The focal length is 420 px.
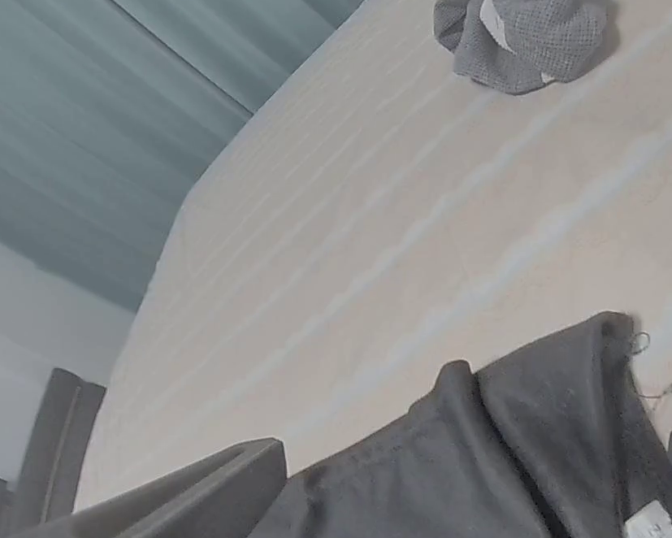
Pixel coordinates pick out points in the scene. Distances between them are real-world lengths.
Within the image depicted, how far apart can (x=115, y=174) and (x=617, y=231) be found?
1.974 m

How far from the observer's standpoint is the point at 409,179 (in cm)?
33.0

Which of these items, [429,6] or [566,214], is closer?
[566,214]

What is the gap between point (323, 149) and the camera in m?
0.552

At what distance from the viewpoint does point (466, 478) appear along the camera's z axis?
166 mm

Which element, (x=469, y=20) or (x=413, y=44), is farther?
(x=413, y=44)

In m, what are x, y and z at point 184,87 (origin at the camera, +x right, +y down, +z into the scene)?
(-0.575, -0.630, 1.467)

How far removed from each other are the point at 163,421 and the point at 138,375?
0.278 m

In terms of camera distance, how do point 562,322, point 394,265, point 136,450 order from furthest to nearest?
point 136,450
point 394,265
point 562,322

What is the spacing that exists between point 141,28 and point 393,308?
4.955 ft

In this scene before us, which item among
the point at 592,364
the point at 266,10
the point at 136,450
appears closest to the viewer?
the point at 592,364

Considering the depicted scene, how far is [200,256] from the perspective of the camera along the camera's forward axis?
0.819m

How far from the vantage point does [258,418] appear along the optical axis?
0.352m

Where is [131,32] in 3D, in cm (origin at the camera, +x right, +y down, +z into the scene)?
(-74.9, -77.4, 132.1)

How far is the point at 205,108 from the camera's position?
4.995 feet

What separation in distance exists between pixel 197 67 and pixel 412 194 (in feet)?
4.541

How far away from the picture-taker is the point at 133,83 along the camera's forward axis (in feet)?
4.802

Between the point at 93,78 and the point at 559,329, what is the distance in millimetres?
1793

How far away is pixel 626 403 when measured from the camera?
125 mm

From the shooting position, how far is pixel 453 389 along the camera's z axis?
7.22 inches

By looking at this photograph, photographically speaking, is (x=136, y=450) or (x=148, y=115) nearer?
(x=136, y=450)

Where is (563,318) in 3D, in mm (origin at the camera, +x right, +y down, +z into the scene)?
(98, 24, 166)

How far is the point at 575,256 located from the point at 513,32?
164mm
